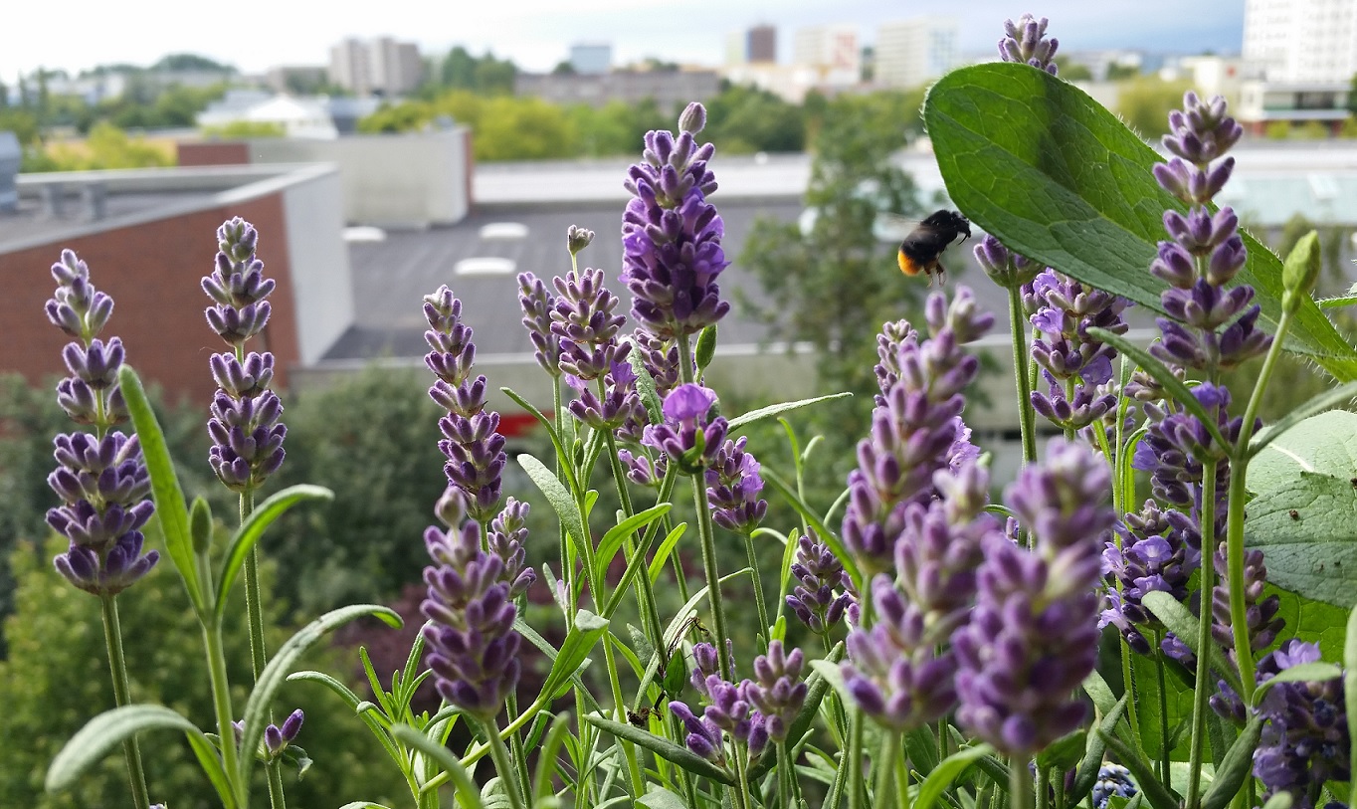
Where along the depth axis is the blooming purple floret seen at x=93, y=457, counting from the camera?
[a] 10.2 inches
[b] 19.5 inches

a

How far is point x=969, y=98 from where the picture was taken?
[a] 32.0 inches
[b] 10.3 inches
[c] 56.4 inches
[d] 18.2 inches

b

In this picture, how far from the camera is the narrow green leaf seen at x=164, y=485?
[a] 10.1 inches
[b] 68.0 inches
[c] 36.0 inches
[d] 19.0 inches

a

Checking: how far is the green stem seen at x=1240, y=516 from my camera right now?
[a] 4.0 inches
[b] 16.1 inches
[c] 6.4 inches
[d] 10.1 inches

d

Point x=687, y=231 — depth?
[a] 22.1 inches
[b] 10.3 inches
[c] 4.8 inches

b

